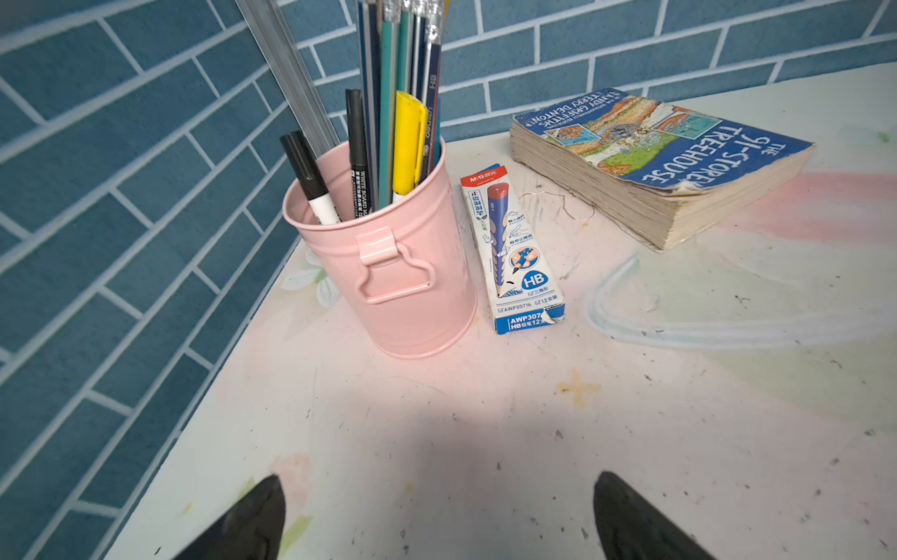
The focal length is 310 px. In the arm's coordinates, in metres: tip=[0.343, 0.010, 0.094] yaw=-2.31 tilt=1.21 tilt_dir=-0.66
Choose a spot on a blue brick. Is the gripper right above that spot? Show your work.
Blue brick: pixel (85, 246)
Going straight down, the gripper lands at: (476, 528)
Error right in the image ≈ -0.283 m
Error up in the image ≈ 0.171 m
Image right, in the arm's axes = (cos(yaw), sin(yaw)) = (cos(-2.31), sin(-2.31)) = (-0.674, -0.739)
Image up, in the arm's axes = (-sin(yaw), cos(yaw)) = (0.739, -0.674)
Move = error right × image right + error up × image up = -0.283 × (-0.674, -0.739) + 0.171 × (0.739, -0.674) = (0.317, 0.094) m
Goal = tip + move = (0.343, 0.010) + (0.317, 0.094) = (0.660, 0.104) m
Distance to move = √(0.317² + 0.094²) = 0.331 m
Lined up (within 0.02 m)? 0.331 ≥ 0.02, so no
